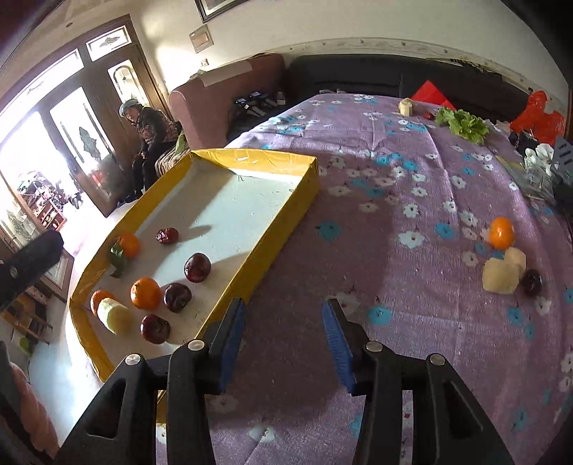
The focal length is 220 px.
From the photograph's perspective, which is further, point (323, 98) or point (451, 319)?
point (323, 98)

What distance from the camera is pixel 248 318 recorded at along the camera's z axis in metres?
0.18

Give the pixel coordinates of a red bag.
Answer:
(540, 114)

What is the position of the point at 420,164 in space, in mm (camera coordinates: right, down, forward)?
(196, -119, 253)

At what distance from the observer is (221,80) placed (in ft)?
3.37

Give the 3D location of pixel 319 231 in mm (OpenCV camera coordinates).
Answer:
(37, -16, 225)

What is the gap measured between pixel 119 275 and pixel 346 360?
0.30 m

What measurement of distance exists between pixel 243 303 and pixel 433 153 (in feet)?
1.13

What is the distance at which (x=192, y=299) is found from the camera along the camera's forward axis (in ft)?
0.66

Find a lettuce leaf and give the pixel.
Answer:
(463, 123)

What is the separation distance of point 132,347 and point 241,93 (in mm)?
1517

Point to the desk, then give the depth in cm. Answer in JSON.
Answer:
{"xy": [394, 214], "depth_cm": 21.4}

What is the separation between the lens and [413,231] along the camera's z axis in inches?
7.68

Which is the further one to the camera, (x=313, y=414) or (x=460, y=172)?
(x=460, y=172)

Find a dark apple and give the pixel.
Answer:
(531,282)

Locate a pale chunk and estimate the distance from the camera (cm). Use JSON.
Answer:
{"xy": [406, 106], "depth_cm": 35.8}

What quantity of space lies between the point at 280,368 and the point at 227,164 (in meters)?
0.29

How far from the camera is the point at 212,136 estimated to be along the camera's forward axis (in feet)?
3.92

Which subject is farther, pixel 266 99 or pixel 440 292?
pixel 266 99

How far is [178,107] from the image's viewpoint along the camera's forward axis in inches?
39.25

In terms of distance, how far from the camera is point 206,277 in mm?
209

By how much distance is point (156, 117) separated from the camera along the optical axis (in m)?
1.57
